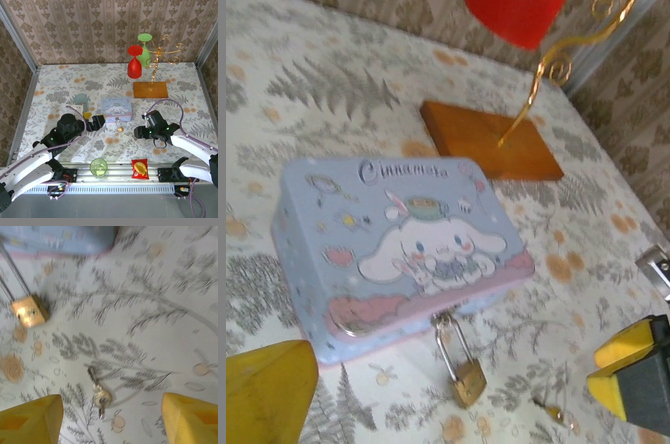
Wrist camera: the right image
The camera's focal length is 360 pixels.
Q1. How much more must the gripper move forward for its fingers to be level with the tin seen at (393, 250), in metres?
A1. about 0.14 metres

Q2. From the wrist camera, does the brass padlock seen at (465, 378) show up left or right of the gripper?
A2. left

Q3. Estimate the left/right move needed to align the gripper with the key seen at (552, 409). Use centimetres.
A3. 6 centimetres right

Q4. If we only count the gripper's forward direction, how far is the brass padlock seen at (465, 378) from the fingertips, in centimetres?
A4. about 13 centimetres

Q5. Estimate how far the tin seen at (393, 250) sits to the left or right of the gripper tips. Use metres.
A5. 0.07 metres left

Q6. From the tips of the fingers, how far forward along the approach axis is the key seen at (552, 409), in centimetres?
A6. about 15 centimetres

